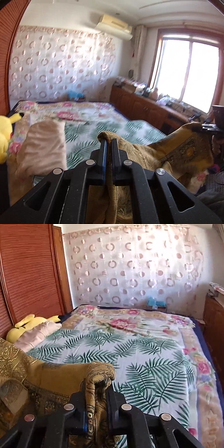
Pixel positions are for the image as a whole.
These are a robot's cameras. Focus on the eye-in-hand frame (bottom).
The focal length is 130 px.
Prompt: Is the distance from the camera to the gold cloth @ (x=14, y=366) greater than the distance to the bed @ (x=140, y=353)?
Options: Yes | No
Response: No

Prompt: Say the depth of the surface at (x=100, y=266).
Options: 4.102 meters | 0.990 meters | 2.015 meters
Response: 2.015 meters

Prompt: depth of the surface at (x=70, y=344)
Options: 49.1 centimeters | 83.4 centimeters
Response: 49.1 centimeters

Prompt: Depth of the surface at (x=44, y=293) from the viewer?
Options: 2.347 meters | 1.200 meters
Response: 1.200 meters

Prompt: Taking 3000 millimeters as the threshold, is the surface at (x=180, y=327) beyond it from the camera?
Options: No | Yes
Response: No

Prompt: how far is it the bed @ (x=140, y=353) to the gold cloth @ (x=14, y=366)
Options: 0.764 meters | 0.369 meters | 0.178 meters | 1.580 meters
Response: 0.369 meters

